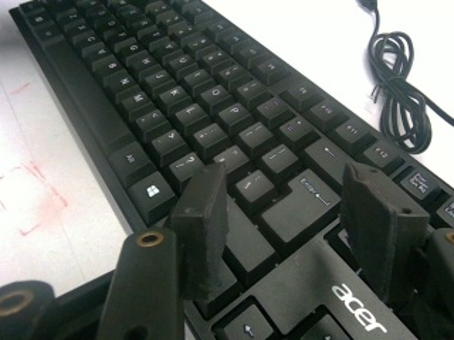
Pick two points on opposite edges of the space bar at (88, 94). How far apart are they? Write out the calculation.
True size ≈ 1.7 cm
Edges: (74, 103), (99, 88)
Apparent size = sqrt((99 - 74)^2 + (103 - 88)^2) = 29 px
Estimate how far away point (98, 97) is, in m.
0.18
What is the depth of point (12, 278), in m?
0.14
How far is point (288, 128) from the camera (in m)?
0.16
